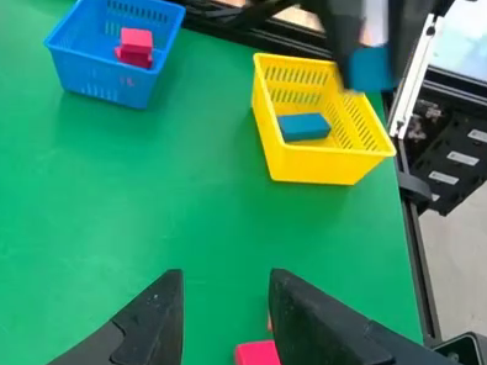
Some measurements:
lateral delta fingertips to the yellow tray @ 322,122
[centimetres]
Right by 13.9 centimetres.
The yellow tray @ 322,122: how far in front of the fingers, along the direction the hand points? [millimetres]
368 millimetres.
